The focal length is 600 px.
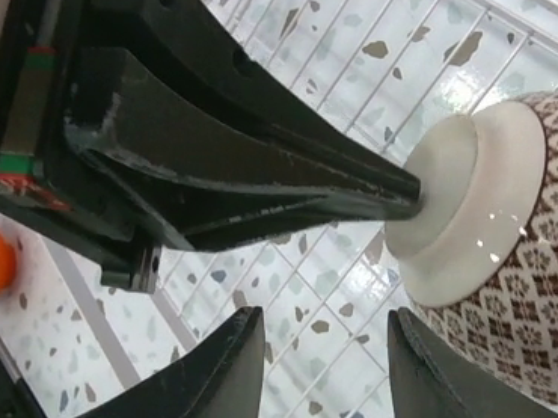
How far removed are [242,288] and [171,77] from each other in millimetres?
285

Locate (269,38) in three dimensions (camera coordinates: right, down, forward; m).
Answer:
(-0.006, -0.121, 0.434)

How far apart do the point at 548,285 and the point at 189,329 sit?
0.331 metres

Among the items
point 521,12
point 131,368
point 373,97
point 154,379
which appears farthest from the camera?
point 131,368

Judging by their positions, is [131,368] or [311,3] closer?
[311,3]

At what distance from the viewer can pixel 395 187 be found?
0.196 metres

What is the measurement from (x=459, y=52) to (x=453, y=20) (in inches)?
0.79

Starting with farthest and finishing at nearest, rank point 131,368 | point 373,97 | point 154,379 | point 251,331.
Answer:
point 131,368 → point 373,97 → point 251,331 → point 154,379

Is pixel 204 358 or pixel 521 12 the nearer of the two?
pixel 204 358

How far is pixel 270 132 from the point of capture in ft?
0.562

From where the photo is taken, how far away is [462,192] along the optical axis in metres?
0.181

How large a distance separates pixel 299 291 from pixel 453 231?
217 millimetres

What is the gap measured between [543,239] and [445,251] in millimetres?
31

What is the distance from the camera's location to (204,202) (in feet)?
0.619

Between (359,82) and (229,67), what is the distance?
22.8cm

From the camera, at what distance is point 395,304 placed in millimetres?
339

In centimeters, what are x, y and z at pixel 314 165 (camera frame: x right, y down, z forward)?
(1.1, -1.3, 17.7)

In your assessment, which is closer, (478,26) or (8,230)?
(478,26)

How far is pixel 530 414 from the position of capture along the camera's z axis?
0.077 metres

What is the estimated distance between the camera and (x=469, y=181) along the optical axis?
0.589 feet

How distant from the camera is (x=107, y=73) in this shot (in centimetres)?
12.7

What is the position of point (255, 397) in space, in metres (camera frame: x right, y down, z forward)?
(-0.005, 0.043, 0.132)

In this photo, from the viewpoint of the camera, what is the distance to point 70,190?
0.133 m
